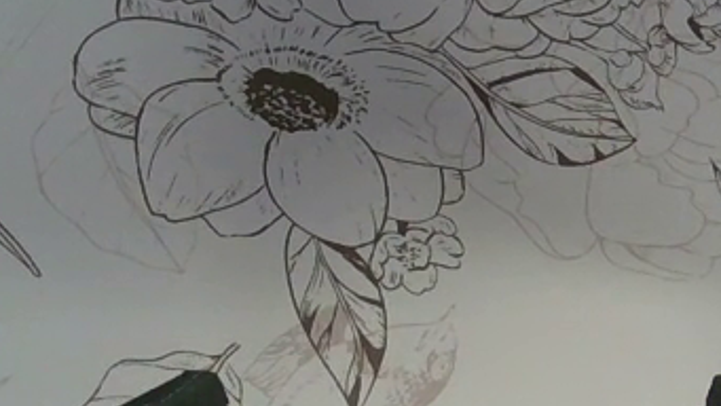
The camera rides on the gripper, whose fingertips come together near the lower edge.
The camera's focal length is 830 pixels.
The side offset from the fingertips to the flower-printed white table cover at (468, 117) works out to 0.2 inches right.
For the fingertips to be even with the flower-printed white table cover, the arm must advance 3.6 inches.
